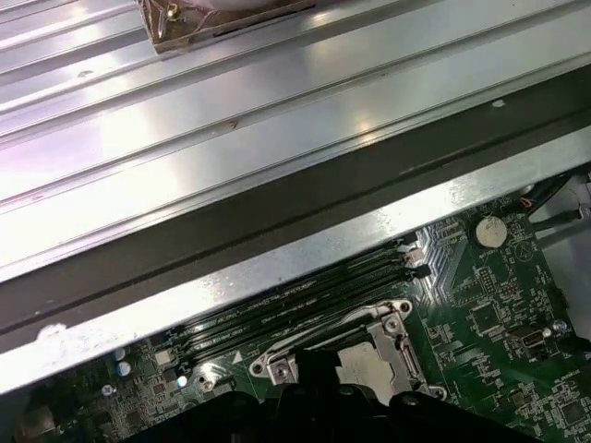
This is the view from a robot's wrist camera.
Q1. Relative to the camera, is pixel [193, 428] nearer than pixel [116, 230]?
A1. Yes.

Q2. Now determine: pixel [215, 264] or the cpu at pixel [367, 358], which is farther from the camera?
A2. The cpu at pixel [367, 358].

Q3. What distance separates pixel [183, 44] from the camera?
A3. 242 mm.

